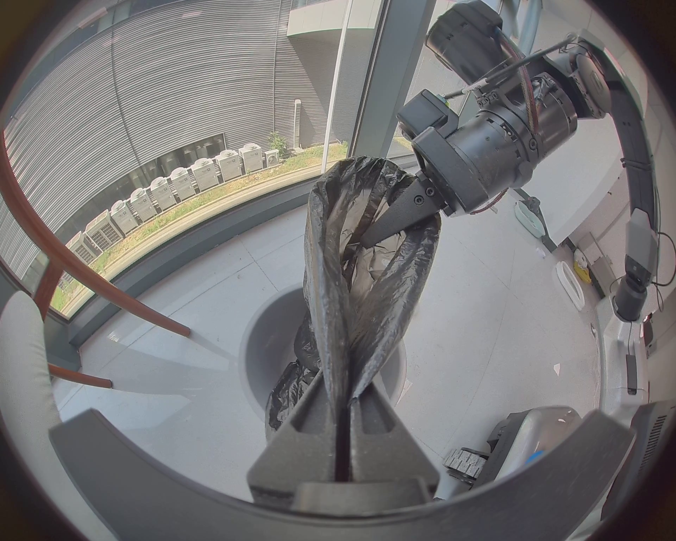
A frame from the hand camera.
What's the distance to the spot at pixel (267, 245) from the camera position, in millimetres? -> 600 mm
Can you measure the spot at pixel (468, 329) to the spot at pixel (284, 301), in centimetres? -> 63 cm
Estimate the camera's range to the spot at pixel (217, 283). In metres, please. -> 0.49 m
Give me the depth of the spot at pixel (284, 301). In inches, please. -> 10 in
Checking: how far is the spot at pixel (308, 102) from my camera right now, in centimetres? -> 50 cm
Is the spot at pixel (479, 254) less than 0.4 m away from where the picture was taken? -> No
